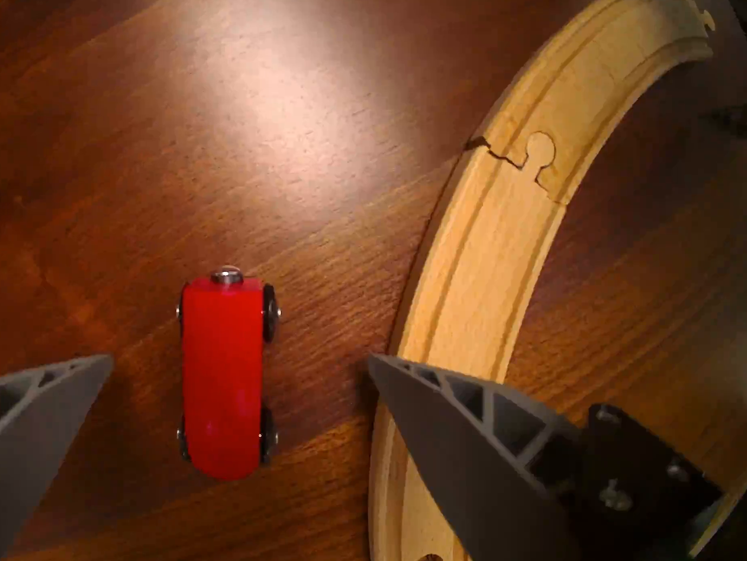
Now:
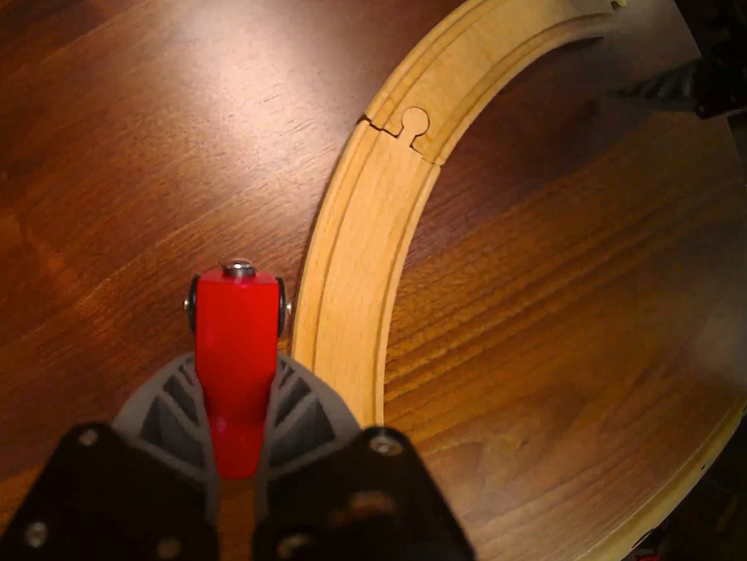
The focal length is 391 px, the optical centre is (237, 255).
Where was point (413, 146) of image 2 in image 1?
[537, 180]
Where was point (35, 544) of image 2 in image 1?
on the gripper
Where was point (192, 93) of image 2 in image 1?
[261, 100]
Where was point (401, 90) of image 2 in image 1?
[523, 111]
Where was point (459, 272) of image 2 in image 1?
[570, 329]
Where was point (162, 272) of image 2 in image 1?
hidden
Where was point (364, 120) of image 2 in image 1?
[482, 146]
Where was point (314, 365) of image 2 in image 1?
hidden
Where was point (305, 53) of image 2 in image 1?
[404, 55]
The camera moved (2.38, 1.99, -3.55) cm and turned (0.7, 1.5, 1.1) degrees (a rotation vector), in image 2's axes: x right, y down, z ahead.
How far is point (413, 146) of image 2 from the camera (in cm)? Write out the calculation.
Same point in image 1: (537, 180)
Lens distortion: too large to triangulate
Estimated depth ≈ 15.9 cm
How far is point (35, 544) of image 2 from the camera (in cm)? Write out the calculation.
Same point in image 1: it moves with the camera, so can't triangulate
Estimated depth ≈ 5.3 cm
